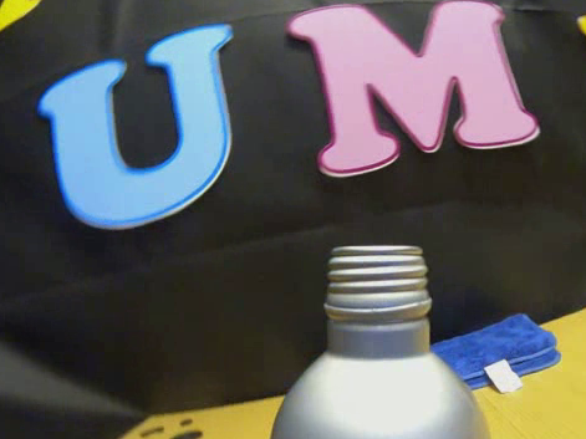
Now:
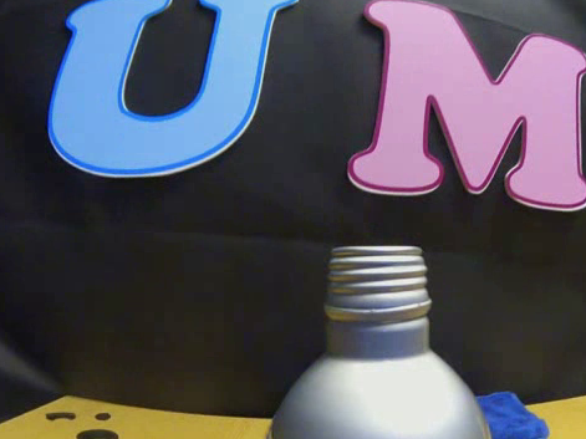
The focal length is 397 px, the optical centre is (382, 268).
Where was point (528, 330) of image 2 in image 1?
[525, 257]
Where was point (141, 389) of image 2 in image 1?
[213, 392]
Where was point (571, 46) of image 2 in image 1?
[480, 2]
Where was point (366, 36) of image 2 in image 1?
[297, 50]
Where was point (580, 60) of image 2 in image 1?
[492, 11]
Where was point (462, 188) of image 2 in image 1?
[419, 151]
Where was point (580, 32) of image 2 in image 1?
out of view
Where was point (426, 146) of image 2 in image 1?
[377, 126]
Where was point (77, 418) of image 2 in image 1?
[166, 429]
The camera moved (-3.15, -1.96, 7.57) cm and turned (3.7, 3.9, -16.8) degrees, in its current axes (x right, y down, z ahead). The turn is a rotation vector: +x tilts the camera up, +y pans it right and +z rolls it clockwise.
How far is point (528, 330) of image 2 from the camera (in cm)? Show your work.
Same point in image 1: (525, 257)
Lens distortion: too large to triangulate
Depth by eye: about 52.3 cm
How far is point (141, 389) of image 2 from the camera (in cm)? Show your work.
Same point in image 1: (213, 392)
Lens distortion: too large to triangulate
Depth by eye: about 40.6 cm
